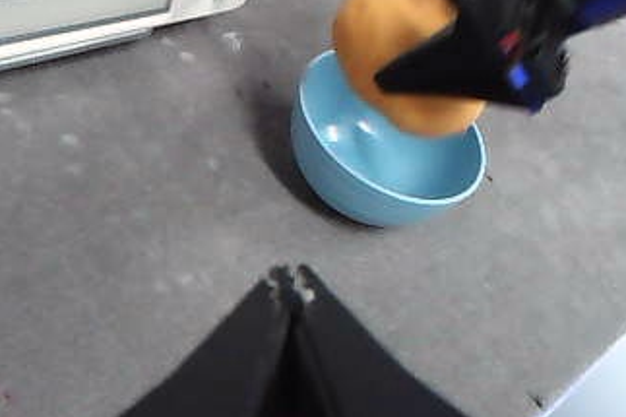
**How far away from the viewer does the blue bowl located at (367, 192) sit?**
46.7 cm.

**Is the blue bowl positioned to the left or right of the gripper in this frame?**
Right.

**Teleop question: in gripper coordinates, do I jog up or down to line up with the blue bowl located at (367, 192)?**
Down.

